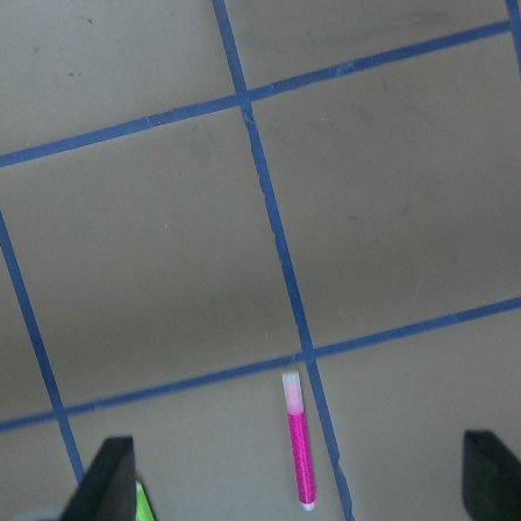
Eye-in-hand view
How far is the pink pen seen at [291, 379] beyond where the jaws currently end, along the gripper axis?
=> 0.325 meters.
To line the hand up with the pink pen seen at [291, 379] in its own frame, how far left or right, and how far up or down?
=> Right by 0.019 meters, down by 0.096 meters.
